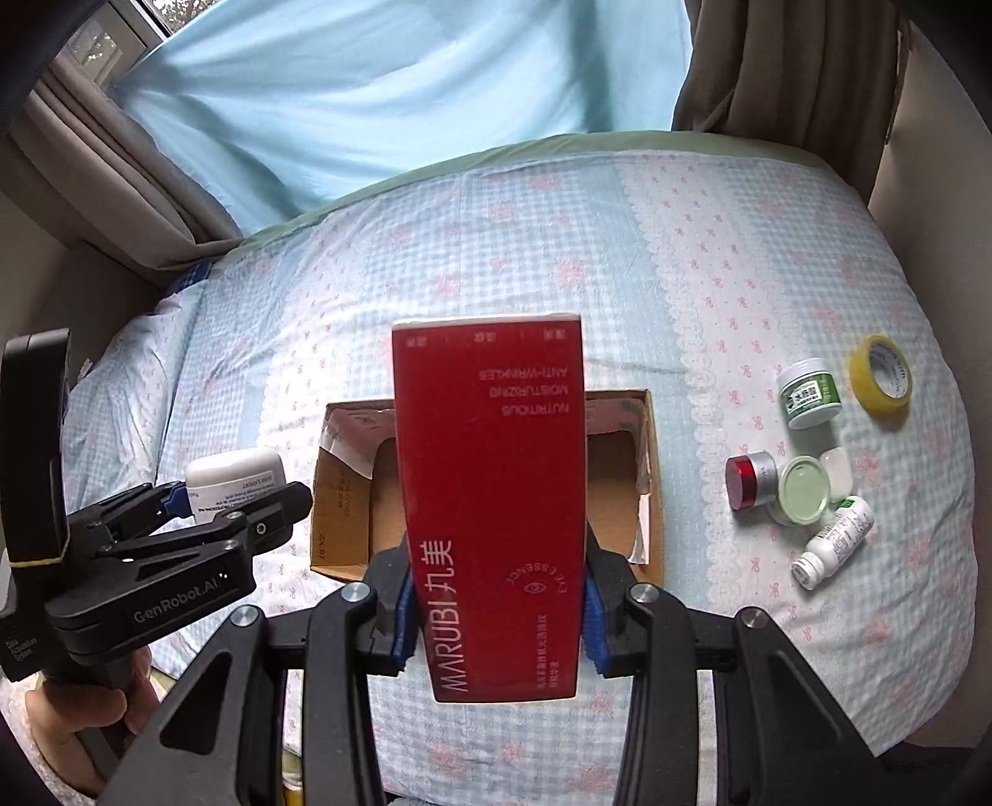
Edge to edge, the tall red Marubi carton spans 0.039m.
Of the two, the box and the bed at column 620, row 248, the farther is the bed.
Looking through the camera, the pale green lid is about 0.274m away.
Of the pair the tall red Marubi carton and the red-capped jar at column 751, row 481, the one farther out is the red-capped jar.
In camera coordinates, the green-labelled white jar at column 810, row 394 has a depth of 0.279m.
